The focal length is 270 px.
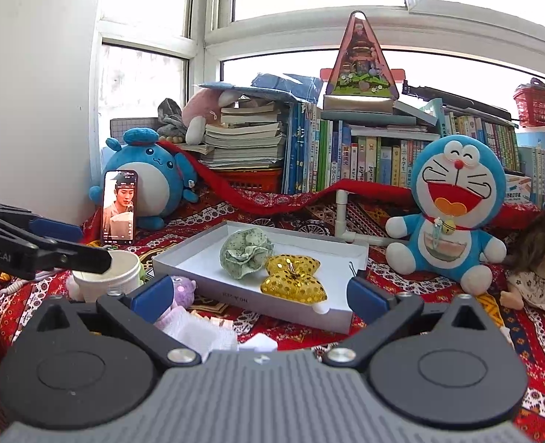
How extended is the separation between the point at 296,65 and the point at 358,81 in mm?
269

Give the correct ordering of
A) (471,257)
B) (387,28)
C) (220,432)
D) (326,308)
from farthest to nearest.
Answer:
(387,28) > (471,257) > (326,308) > (220,432)

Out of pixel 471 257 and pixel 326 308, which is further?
pixel 471 257

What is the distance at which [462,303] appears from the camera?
0.073 m

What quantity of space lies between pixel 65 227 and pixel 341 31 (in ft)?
2.695

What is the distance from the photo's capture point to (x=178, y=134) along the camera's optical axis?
0.714m

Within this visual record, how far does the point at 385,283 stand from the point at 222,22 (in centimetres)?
99.0

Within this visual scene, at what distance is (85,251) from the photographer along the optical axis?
0.156 meters

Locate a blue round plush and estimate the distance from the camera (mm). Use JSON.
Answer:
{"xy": [148, 182], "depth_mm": 569}

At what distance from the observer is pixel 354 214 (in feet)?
1.956

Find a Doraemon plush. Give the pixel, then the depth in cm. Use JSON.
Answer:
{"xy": [449, 212], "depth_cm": 36.2}

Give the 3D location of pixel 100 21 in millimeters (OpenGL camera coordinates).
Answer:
(-437, 510, -456)

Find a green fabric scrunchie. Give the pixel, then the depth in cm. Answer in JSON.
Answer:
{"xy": [245, 252], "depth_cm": 42.4}

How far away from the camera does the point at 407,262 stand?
0.417 meters

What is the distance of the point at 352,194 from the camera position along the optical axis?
578 millimetres

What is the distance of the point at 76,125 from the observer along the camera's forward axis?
0.482 metres

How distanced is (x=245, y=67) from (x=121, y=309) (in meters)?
0.949

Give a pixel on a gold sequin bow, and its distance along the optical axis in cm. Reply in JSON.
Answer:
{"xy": [293, 279], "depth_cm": 35.0}

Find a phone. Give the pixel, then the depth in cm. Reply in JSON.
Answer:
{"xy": [120, 208], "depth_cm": 52.4}

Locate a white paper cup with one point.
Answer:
(107, 275)

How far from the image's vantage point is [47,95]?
15.35 inches

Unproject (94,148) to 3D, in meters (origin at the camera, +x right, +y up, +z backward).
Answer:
(-0.440, 0.177, -0.560)

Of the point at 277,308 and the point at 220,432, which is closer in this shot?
the point at 220,432
